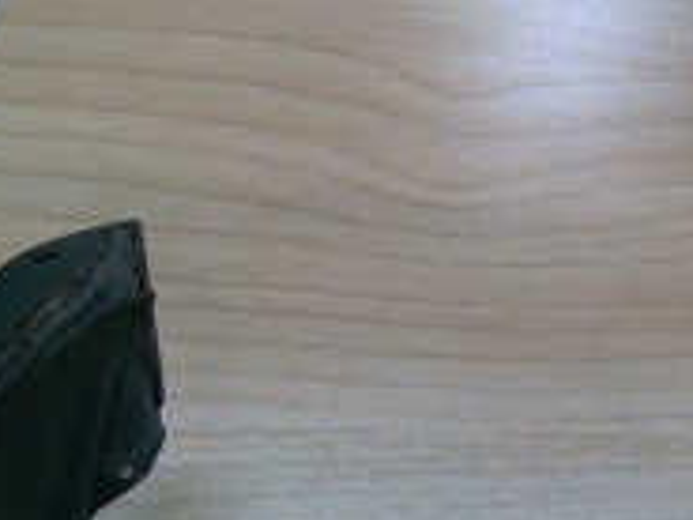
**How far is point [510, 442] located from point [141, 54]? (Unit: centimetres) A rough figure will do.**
Approximately 11 centimetres.

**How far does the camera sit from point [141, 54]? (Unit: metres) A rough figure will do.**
0.18 metres or so.

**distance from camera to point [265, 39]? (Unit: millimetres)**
Roughly 187 millimetres.

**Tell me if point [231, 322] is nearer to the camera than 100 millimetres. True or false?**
false

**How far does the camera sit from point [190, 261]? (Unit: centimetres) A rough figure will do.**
Approximately 15 centimetres.

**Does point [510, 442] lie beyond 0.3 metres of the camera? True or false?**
false

